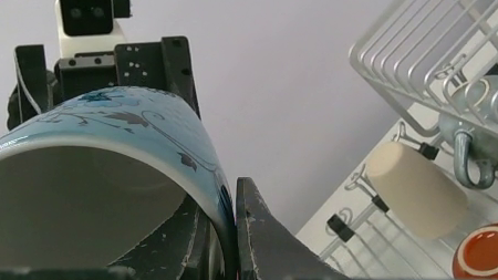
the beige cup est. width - 2.8 inches
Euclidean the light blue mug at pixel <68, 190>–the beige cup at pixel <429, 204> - 16.6 inches
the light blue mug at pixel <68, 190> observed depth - 6.4 inches
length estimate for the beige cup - 4.9 inches
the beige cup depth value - 18.7 inches
